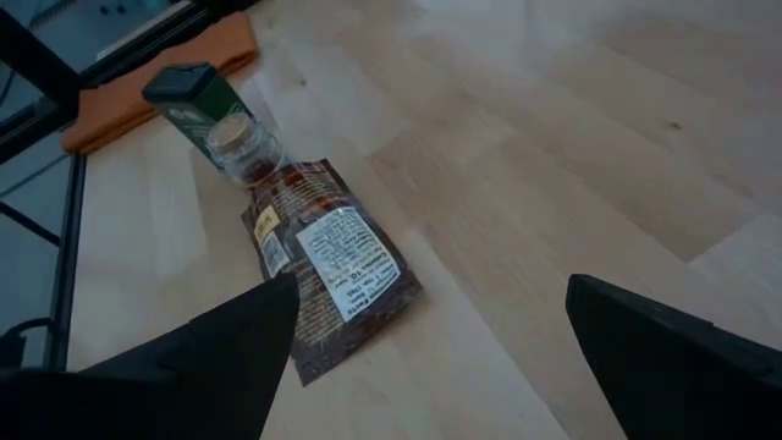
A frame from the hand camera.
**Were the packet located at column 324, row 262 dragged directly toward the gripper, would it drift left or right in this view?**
Right.

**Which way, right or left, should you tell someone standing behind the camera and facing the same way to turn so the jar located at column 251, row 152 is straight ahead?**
Left.

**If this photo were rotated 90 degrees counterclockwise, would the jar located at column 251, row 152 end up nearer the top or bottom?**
Bottom.

